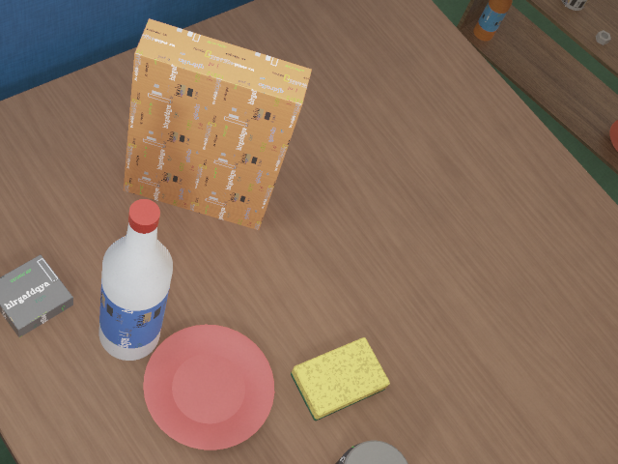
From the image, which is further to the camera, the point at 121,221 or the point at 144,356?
the point at 121,221

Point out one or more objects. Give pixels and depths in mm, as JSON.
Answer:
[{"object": "bottle", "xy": [134, 286], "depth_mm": 969}, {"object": "box", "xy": [32, 296], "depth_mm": 1122}]

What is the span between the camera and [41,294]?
1.13 metres

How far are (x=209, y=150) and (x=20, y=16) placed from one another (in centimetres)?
33.7

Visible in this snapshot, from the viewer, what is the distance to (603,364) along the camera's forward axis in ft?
4.21

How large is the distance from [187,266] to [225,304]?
0.242ft

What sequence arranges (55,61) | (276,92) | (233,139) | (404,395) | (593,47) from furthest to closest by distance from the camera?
(593,47), (55,61), (404,395), (233,139), (276,92)

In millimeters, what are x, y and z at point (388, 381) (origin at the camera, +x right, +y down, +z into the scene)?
(102, 192, 1171)

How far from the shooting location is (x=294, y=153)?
52.96 inches

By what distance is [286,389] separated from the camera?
1162mm

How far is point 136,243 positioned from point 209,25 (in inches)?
23.89

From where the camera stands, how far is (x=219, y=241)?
1.25 meters

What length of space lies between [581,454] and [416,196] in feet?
1.40

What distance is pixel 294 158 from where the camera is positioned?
4.400 ft

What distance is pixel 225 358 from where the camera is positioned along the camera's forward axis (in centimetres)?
116.0

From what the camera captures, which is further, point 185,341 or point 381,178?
point 381,178

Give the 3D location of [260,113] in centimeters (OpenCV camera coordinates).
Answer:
(-5.6, -13.6, 105.0)

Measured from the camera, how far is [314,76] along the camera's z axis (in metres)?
1.43
